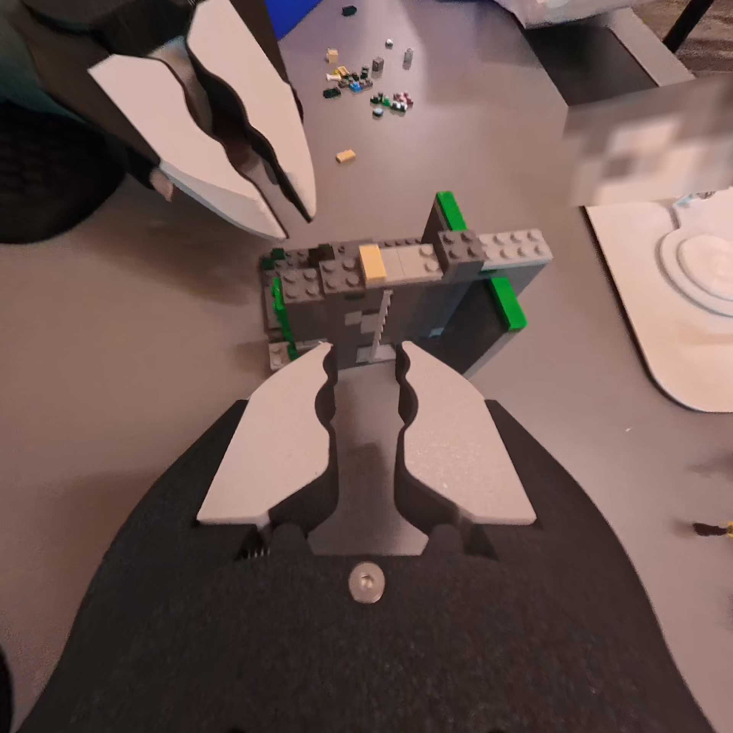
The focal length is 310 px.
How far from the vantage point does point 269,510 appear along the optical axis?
64 mm

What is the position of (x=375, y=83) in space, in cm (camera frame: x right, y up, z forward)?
(1.0, 29.5, 32.1)

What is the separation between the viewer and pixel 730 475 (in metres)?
0.184

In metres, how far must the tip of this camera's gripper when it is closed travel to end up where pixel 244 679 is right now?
0.116

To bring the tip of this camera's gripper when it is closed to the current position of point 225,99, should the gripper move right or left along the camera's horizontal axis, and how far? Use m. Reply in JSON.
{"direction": "left", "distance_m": 0.065}

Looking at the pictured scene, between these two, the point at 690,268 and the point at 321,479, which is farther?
the point at 690,268

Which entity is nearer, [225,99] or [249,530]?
[249,530]

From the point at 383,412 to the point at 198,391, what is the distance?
0.109 m

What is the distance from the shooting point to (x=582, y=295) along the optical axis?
0.230 metres

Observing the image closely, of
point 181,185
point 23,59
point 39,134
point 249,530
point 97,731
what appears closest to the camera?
point 97,731

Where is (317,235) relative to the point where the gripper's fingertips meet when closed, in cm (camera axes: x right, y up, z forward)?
(-3.7, 9.1, 9.0)

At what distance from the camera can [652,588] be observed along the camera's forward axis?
0.516 feet

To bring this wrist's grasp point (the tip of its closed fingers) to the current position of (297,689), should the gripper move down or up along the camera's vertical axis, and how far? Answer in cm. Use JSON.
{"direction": "down", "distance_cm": 5.0}

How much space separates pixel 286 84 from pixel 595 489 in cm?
25.9

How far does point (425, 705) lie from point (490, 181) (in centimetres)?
33.0

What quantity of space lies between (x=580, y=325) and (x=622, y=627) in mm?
217

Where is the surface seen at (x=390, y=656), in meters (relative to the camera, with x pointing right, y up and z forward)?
(0.003, -0.040, 0.042)

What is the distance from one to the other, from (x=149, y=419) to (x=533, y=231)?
0.215 metres

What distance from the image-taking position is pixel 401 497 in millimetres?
75

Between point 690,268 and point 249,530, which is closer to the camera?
point 249,530

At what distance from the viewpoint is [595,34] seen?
0.404 meters

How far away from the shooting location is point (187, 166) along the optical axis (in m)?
0.131

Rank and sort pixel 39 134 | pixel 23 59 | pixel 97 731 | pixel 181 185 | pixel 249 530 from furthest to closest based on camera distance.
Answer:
pixel 39 134 > pixel 23 59 > pixel 181 185 > pixel 249 530 > pixel 97 731

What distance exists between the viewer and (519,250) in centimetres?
12.8

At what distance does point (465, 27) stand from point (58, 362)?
1.838 feet

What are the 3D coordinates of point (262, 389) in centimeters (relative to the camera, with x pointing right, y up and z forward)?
(-3.3, -0.8, 9.8)

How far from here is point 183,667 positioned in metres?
0.041
